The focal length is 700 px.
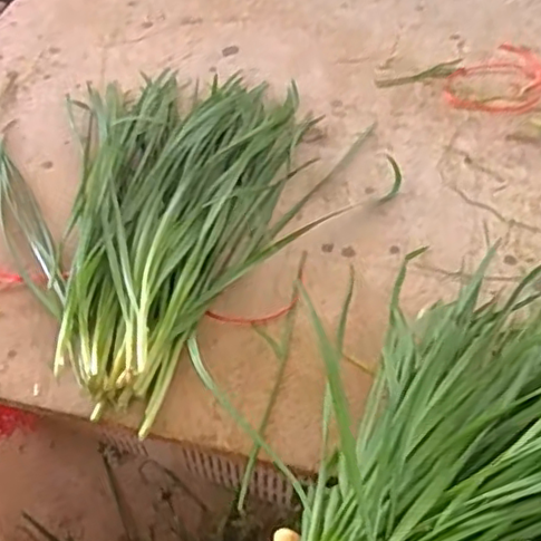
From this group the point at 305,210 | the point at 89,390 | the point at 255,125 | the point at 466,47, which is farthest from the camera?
the point at 466,47

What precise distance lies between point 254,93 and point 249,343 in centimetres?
34.9

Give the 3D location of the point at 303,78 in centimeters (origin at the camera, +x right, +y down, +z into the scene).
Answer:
(3.5, -21.3, 81.3)

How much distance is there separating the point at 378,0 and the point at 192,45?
0.255 meters

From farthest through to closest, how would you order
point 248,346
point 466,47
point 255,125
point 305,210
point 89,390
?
point 466,47 > point 255,125 > point 305,210 > point 248,346 > point 89,390

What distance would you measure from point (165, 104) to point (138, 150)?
8.3 cm

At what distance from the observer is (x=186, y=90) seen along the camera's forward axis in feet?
2.587

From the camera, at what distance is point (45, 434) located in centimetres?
90.7

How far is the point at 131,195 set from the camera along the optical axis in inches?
24.71

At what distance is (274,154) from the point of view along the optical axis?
0.712 meters

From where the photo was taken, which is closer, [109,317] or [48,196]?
[109,317]

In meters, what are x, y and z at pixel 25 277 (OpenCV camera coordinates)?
(-0.214, 0.005, 0.590)

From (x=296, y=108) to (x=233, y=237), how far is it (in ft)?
0.720

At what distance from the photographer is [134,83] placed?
818 mm

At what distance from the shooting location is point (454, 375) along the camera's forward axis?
0.417 m

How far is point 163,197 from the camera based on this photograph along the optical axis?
61.5 centimetres

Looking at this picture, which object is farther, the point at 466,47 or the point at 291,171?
the point at 466,47

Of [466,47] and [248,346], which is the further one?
[466,47]

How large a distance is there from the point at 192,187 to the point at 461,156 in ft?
0.903

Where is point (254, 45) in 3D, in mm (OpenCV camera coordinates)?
(-22, -270, 872)

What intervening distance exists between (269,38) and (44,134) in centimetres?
31.2

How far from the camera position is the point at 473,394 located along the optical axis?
15.91 inches

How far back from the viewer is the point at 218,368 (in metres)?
0.536
